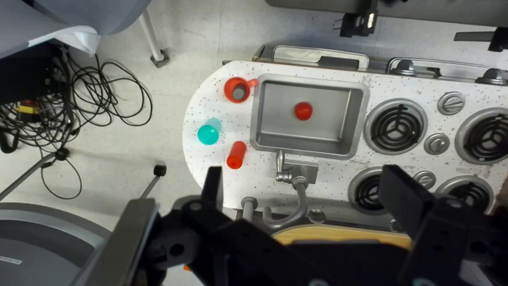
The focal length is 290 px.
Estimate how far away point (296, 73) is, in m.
0.632
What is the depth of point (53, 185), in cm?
148.0
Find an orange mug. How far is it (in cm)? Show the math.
Position in the image: (237, 86)
Edge pixels: (223, 88), (250, 91)
Size in pixels = √((250 − 223)² + (91 − 88)²) = 27 px
True size ≈ 5.8 cm
Depth = focal length × true size / size in pixels = 290 × 5.8 / 27 = 62.3 cm
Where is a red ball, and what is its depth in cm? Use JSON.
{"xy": [302, 107], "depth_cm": 70.8}
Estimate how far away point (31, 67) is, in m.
1.070
